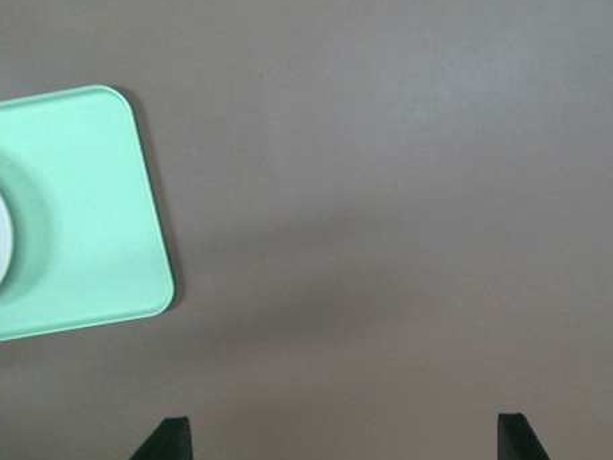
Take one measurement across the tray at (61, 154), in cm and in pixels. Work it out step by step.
True size ≈ 26.8 cm
Edges: (23, 98), (62, 329)
Apparent size = √((62 − 23)² + (329 − 98)²) = 234 px
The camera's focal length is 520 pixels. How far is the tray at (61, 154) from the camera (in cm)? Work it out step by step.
Depth = focal length × true size ÷ apparent size = 520 × 26.8 ÷ 234 = 59.6 cm
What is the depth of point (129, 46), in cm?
56.2
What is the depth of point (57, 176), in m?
0.585
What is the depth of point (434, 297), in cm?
60.9
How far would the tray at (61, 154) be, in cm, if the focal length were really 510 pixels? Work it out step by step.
Depth = focal length × true size ÷ apparent size = 510 × 26.8 ÷ 234 = 58.4 cm
